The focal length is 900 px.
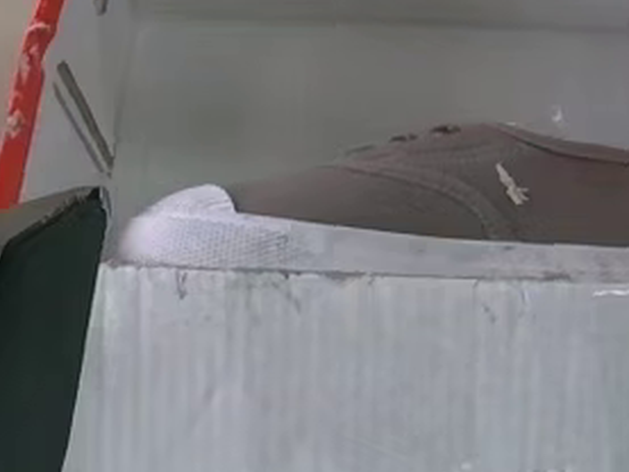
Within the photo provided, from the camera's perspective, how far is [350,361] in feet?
0.597

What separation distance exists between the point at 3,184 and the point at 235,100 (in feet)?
0.347

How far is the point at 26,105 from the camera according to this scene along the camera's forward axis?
0.224m

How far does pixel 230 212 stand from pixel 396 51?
128 millimetres

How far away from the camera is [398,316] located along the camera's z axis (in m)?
0.181

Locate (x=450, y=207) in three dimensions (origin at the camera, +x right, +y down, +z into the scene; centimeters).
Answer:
(3.4, -0.7, 22.3)

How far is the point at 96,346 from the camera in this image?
0.181 metres

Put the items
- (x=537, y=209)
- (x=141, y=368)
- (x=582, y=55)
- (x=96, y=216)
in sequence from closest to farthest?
(x=96, y=216)
(x=141, y=368)
(x=537, y=209)
(x=582, y=55)

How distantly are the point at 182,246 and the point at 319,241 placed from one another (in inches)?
1.19

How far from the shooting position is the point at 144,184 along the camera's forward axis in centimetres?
29.1

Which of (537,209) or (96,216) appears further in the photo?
(537,209)

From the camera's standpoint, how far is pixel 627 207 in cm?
23.2

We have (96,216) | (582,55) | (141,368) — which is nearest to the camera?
(96,216)

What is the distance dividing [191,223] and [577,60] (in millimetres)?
172

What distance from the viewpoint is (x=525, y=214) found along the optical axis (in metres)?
0.227

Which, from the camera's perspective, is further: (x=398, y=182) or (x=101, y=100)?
(x=101, y=100)

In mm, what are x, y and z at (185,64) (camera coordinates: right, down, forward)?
(-45, -60, 311)

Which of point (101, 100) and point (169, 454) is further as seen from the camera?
point (101, 100)

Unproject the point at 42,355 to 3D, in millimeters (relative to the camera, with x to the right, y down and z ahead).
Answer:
(-25, 11, 84)

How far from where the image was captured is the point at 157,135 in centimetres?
29.9

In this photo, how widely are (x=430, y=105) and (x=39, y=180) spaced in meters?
0.134

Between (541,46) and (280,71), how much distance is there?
0.306 feet

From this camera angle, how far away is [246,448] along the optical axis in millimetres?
183
